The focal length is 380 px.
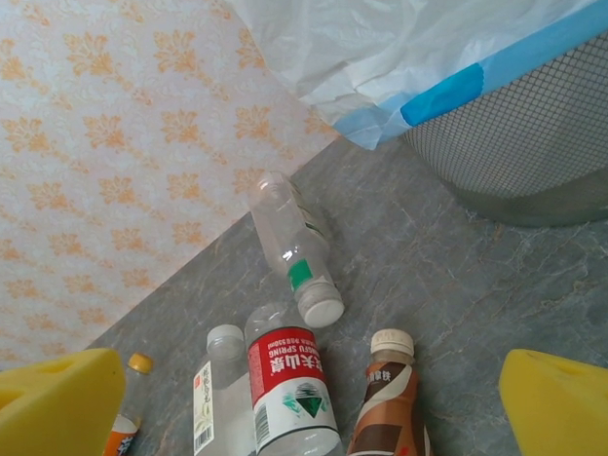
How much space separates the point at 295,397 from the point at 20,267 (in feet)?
1.853

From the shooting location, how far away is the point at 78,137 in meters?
0.490

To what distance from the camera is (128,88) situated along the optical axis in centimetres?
45.7

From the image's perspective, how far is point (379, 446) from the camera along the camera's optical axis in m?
0.230

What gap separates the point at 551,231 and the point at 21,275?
0.746 m

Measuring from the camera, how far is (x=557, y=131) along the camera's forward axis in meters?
0.204

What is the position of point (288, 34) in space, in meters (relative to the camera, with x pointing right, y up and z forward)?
(-0.007, 0.087, 0.170)

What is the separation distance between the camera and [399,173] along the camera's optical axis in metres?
0.415

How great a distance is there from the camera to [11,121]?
46.5 centimetres

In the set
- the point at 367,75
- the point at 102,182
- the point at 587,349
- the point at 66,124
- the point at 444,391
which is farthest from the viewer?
the point at 102,182

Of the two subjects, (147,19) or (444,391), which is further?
(147,19)

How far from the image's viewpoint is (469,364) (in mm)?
269

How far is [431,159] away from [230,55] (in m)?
0.285

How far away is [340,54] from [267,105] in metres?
0.350

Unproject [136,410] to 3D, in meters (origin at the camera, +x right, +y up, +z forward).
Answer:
(-0.230, -0.251, 0.526)

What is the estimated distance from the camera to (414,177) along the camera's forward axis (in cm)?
39.6

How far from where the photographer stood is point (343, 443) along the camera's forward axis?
0.995 ft

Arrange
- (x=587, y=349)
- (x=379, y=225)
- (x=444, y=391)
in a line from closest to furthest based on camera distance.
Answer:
(x=587, y=349), (x=444, y=391), (x=379, y=225)

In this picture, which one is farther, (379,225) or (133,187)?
(133,187)

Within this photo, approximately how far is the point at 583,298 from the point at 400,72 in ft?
0.661

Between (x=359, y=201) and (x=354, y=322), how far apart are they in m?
0.144

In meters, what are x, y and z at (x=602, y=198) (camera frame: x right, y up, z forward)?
(0.199, 0.020, 0.247)

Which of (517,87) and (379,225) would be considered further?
(379,225)
